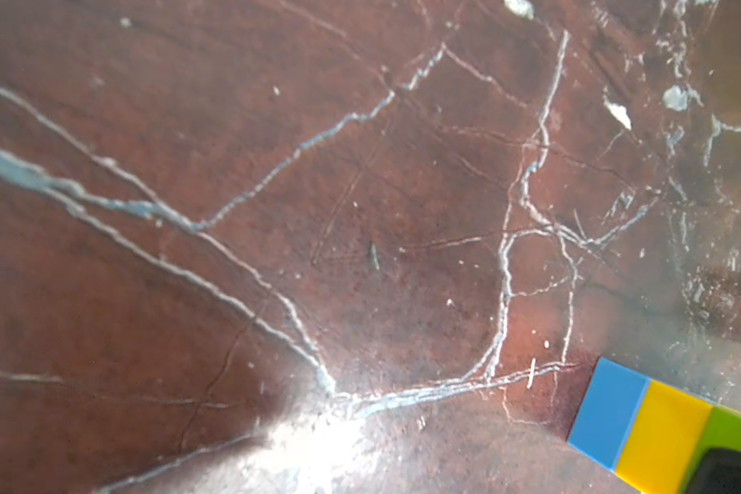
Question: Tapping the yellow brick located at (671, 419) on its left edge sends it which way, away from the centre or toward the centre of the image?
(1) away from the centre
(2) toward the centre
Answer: 1

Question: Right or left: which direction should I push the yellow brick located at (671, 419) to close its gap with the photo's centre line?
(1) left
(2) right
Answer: 1

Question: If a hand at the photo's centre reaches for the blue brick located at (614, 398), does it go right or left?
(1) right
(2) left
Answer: 1

